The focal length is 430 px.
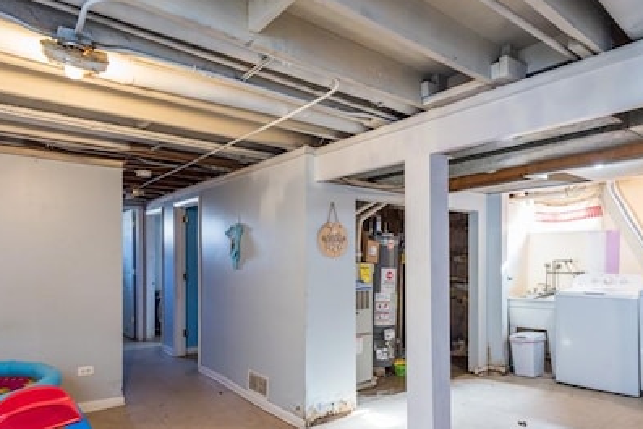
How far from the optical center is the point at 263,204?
4008 millimetres

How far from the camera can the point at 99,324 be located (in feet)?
12.7

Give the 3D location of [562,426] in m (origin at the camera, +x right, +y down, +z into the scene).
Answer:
(1.87, 1.65, 3.18)

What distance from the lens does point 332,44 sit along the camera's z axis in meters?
2.15

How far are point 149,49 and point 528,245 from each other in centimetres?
510

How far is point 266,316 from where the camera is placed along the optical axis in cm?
381

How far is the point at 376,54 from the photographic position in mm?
2321

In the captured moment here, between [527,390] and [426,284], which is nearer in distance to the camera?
[426,284]

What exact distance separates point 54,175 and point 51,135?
0.65 metres

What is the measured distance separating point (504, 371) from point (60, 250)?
15.4 feet

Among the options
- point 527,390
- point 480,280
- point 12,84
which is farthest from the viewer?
point 480,280

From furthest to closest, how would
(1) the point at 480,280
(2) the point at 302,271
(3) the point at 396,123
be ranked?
(1) the point at 480,280 > (2) the point at 302,271 > (3) the point at 396,123

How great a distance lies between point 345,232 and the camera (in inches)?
146

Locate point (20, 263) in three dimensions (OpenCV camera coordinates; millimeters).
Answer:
(-2507, 420, 3615)

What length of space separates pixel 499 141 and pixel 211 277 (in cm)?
337

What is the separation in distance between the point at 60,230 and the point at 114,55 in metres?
2.29

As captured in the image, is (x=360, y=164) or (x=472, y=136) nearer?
(x=472, y=136)

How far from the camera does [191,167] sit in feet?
15.1

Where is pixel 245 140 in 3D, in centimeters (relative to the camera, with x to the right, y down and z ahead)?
(-59, -56, 344)

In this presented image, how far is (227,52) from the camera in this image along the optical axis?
2.04m

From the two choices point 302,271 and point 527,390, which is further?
point 527,390

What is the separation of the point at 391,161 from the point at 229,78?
1.16m

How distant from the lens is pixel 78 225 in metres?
3.88
